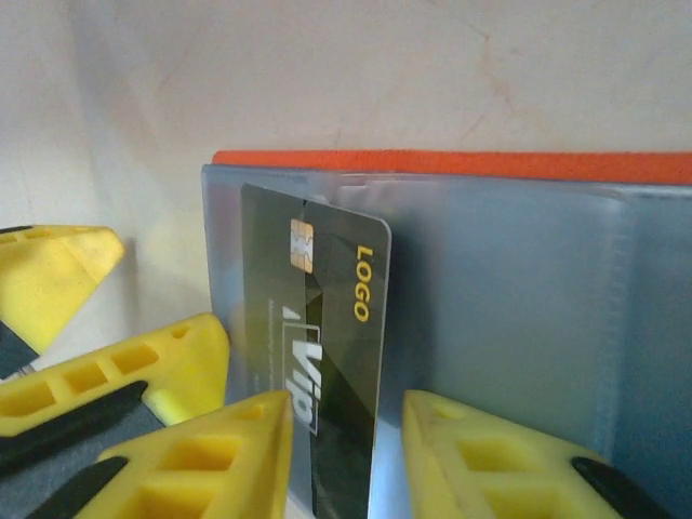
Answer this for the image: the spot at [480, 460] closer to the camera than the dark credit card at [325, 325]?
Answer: yes
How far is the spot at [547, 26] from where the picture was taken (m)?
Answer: 0.067 m
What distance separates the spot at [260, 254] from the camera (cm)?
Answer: 11.7 cm
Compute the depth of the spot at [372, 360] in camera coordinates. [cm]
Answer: 9.1 cm
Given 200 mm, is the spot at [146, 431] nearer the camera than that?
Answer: yes
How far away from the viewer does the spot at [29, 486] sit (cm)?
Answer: 8.2 cm
